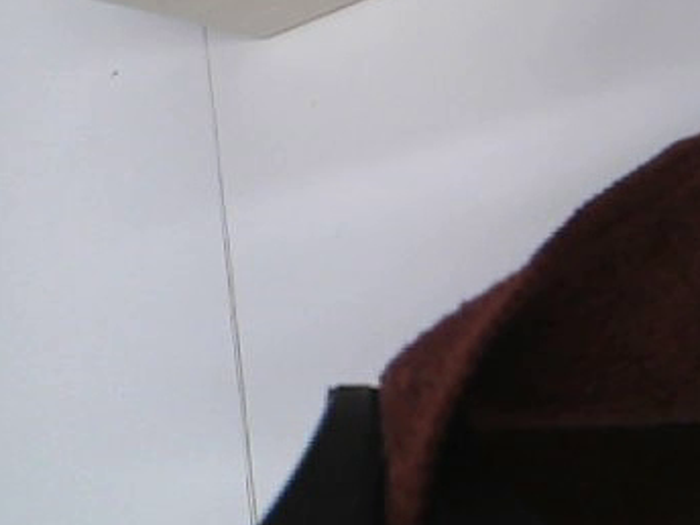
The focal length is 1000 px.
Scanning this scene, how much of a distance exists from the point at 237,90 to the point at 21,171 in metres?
0.239

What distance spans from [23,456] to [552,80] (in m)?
0.488

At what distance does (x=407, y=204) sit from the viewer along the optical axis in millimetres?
552

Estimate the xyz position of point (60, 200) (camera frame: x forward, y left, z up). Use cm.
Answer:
(75.9, 21.7, 4.7)

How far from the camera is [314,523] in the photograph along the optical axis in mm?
87

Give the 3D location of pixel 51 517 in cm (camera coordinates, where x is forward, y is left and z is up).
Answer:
(73.2, 20.9, -17.8)

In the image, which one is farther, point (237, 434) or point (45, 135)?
point (45, 135)

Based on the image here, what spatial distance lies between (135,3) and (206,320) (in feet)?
0.674

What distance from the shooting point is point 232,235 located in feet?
2.096

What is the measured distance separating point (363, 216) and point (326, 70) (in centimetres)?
9.6

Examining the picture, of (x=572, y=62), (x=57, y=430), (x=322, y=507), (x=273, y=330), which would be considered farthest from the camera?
(x=57, y=430)

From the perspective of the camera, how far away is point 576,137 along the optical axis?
489 mm

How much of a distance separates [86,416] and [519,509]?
26.11 inches

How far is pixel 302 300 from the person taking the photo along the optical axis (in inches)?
23.48

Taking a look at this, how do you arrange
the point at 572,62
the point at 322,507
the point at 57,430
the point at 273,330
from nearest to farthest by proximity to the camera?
the point at 322,507, the point at 572,62, the point at 273,330, the point at 57,430

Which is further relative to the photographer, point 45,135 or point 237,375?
point 45,135

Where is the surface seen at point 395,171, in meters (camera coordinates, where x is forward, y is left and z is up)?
(0.559, -0.026, 0.051)

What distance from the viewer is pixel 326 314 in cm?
58.3

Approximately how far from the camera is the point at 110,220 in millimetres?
717

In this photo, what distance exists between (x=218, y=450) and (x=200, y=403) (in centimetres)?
3.3

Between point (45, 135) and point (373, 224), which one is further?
point (45, 135)

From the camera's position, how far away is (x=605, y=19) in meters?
0.484

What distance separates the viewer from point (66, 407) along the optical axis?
2.402ft
